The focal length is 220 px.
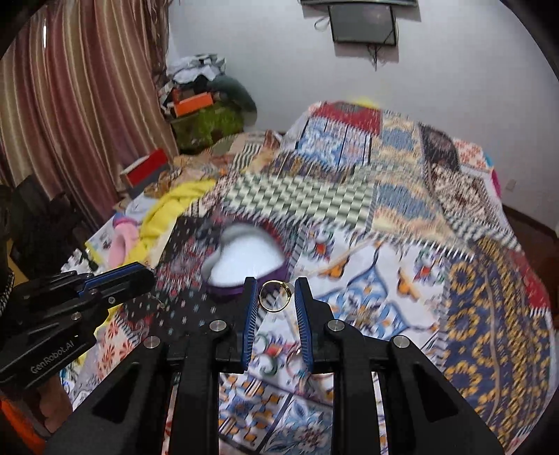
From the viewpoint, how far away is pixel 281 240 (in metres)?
0.30

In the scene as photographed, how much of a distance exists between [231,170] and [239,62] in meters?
1.12

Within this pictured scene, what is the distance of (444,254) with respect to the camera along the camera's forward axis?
210mm

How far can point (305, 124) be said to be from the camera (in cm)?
63.4

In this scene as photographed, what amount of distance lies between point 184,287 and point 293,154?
44.2cm

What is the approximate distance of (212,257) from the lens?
0.25 metres

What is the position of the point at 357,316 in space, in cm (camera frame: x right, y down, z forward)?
(9.1, 9.1, 20.6)

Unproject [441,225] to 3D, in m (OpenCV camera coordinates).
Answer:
(0.280, -0.009, 0.278)

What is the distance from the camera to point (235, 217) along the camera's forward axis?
0.34 metres

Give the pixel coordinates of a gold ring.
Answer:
[275,296]

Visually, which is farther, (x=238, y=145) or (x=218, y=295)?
(x=238, y=145)

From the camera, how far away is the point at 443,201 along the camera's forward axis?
0.40 m

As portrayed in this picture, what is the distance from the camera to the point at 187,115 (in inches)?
52.55

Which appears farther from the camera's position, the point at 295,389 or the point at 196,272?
the point at 196,272

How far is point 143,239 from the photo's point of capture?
47.5 cm

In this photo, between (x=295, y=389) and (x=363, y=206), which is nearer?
(x=295, y=389)

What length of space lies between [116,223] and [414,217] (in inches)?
31.44

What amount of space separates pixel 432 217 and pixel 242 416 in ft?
1.29
